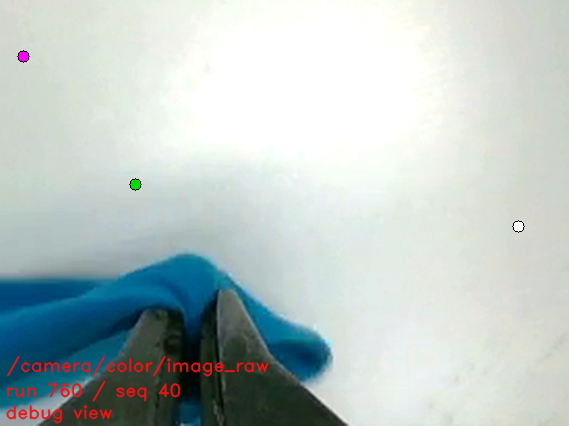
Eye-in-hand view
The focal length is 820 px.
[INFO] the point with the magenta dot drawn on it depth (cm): 49.5
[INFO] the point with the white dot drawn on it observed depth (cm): 53.1
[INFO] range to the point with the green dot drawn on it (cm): 50.6
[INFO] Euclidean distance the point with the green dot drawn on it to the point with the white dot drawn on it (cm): 24.2
